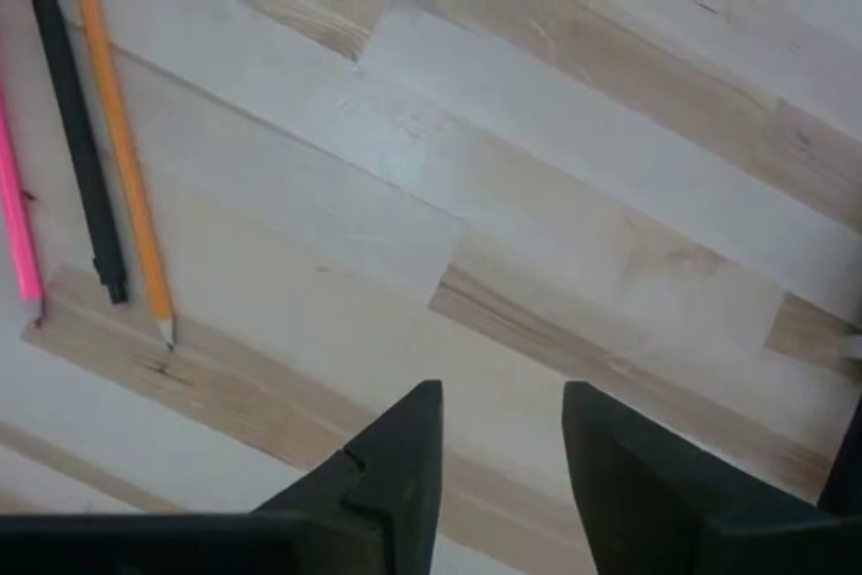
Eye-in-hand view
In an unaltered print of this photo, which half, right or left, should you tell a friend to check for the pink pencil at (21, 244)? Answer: Left.
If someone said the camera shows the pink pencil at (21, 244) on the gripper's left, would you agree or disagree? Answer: Agree.
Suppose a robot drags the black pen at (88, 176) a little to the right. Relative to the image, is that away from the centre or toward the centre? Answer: Toward the centre.
